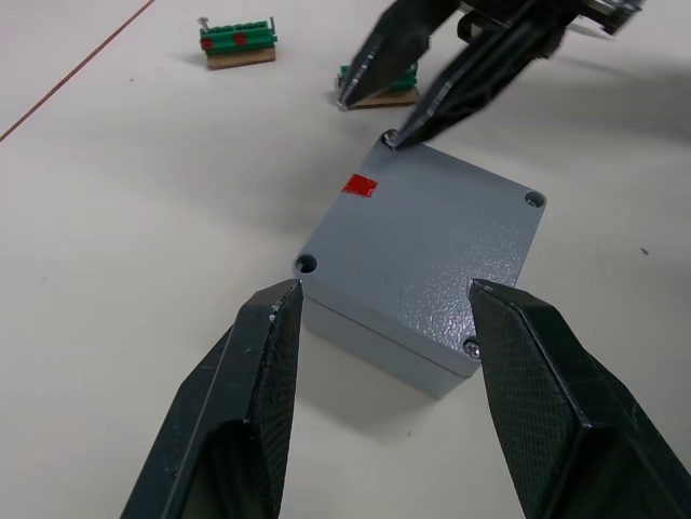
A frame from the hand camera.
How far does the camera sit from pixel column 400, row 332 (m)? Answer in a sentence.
The range from the camera to pixel column 400, row 332 is 0.142 metres.
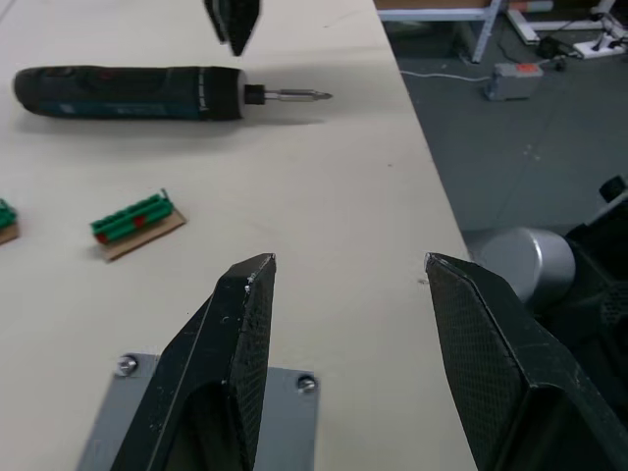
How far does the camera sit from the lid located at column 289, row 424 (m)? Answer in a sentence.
The range from the camera to the lid located at column 289, row 424 is 0.132 metres.
